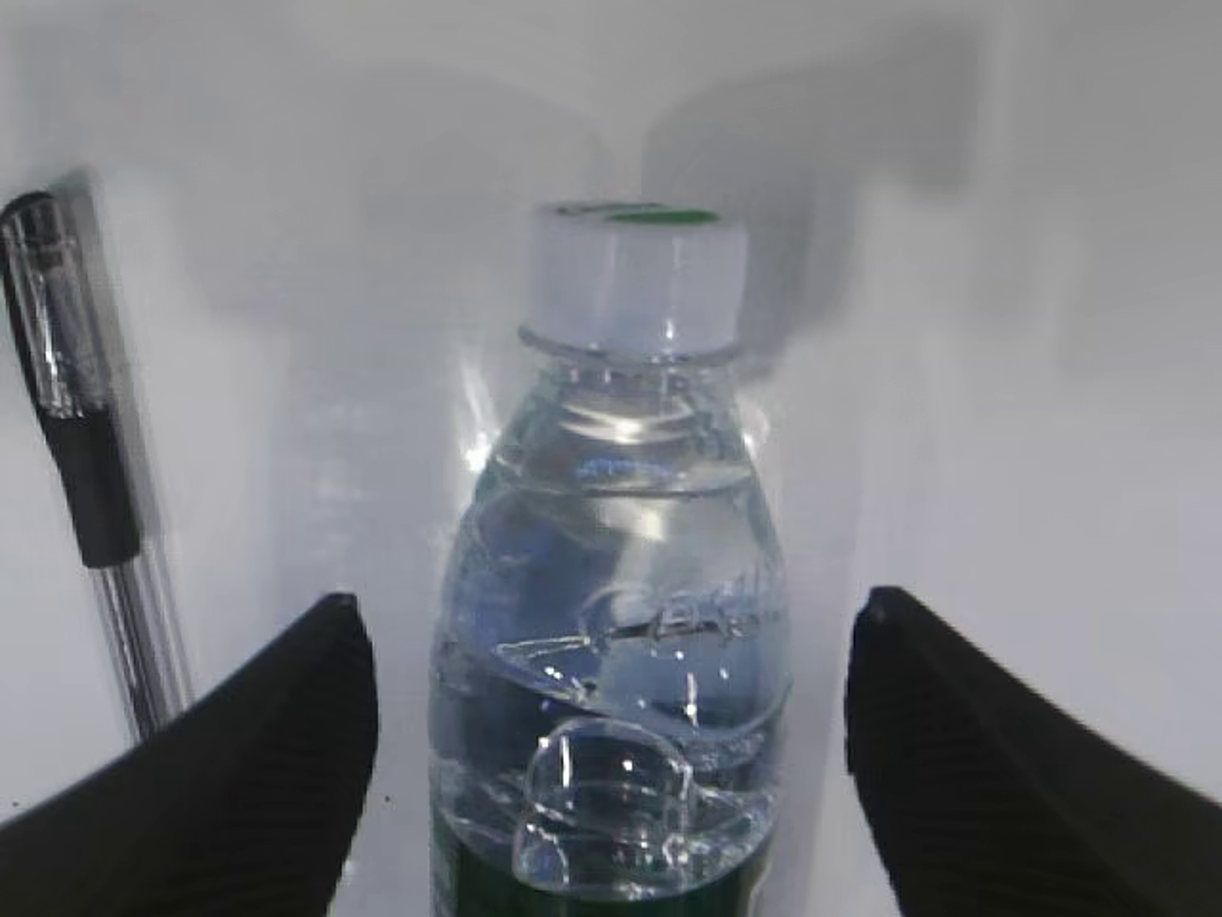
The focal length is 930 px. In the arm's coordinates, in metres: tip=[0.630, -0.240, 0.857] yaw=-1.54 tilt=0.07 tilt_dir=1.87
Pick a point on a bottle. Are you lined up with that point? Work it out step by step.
Bottle: at (613, 673)
Going straight down, the gripper lands at: (617, 468)
Offset right in the picture: about 0.001 m
Offset up in the picture: about -0.014 m
Picture right, in the arm's axes = (cos(yaw), sin(yaw)) = (cos(-1.54), sin(-1.54)) = (0.031, -1.000)
Picture up, in the arm's axes = (-sin(yaw), cos(yaw)) = (1.000, 0.031)
Move = offset right * picture right + offset up * picture up = 0.001 * (0.031, -1.000) + (-0.014) * (1.000, 0.031) = (-0.014, -0.001) m
New position = tip + move = (0.630, -0.240) + (-0.014, -0.001) = (0.616, -0.241) m
Length of the move = sqrt((-0.014)^2 + (-0.001)^2) = 0.014 m
Lined up (within 0.02 m)? 0.014 < 0.02, so yes
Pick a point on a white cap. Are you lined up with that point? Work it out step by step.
White cap: at (634, 277)
Going straight down, the gripper lands at: (617, 468)
Offset right in the picture: about 0.002 m
Offset up in the picture: about 0.027 m
Picture right, in the arm's axes = (cos(yaw), sin(yaw)) = (cos(-1.54), sin(-1.54)) = (0.031, -1.000)
Picture up, in the arm's axes = (-sin(yaw), cos(yaw)) = (1.000, 0.031)
Move = offset right * picture right + offset up * picture up = 0.002 * (0.031, -1.000) + 0.027 * (1.000, 0.031) = (0.027, -0.001) m
New position = tip + move = (0.630, -0.240) + (0.027, -0.001) = (0.657, -0.241) m
Length of the move = sqrt(0.027^2 + (-0.001)^2) = 0.027 m
Lined up (within 0.02 m)? 0.027 >= 0.02, so no
